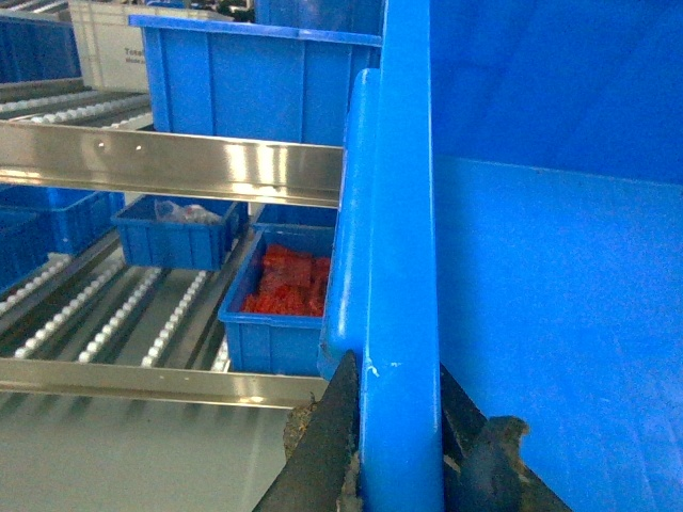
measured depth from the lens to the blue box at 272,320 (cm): 89.8
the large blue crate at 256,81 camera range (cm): 59.6
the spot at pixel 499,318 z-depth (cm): 26.1
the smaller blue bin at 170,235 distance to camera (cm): 129.7
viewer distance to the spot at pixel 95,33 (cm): 128.5
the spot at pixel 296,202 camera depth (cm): 66.0
